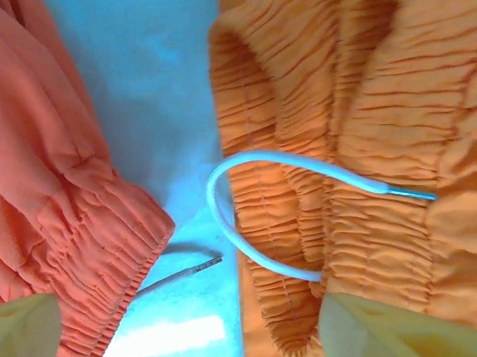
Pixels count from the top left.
<question>Compute the lateral displacement of the white drawstring near (212, 196) from the center of the fingertips.</question>
<answer>11 millimeters right</answer>
<question>How far is the white drawstring near (212, 196) from where the picture was taken?</question>
<answer>166 millimeters</answer>
